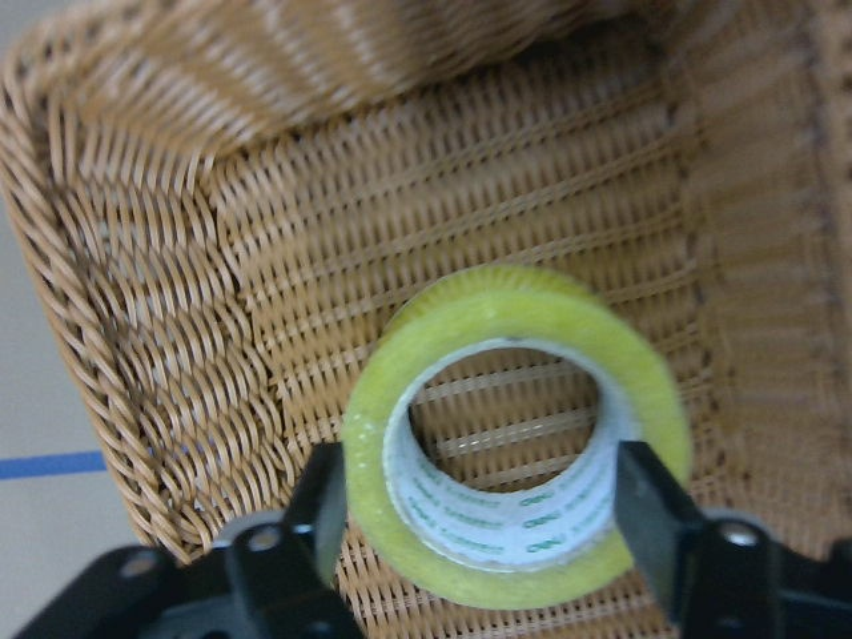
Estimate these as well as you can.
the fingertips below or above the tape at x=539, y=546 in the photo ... above
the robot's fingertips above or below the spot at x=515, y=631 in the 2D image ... above
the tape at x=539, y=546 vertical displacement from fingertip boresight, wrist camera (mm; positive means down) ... 51
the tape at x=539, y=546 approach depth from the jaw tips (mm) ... 47
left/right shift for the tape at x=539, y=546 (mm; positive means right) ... 23
